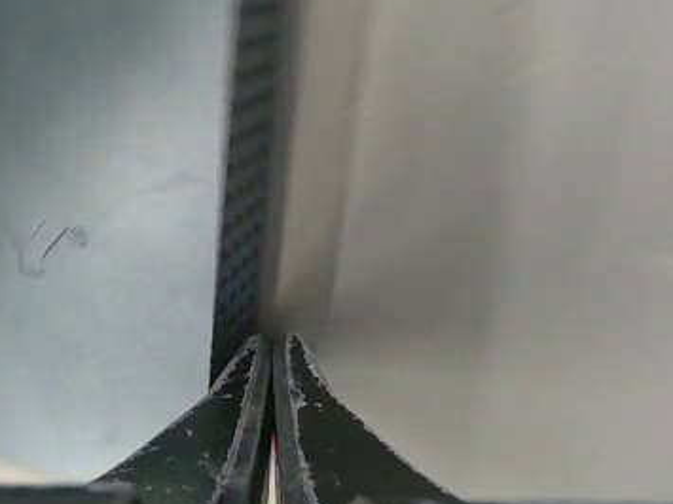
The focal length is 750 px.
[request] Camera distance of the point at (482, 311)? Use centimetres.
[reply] about 13.9 centimetres
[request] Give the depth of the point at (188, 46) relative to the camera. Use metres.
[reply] about 0.118 metres
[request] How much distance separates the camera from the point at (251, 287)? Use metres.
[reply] about 0.143 metres
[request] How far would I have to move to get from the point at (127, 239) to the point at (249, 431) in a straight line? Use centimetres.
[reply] about 5.1 centimetres
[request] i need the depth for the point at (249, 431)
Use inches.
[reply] about 3.7 inches
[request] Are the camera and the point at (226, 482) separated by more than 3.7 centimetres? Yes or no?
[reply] yes
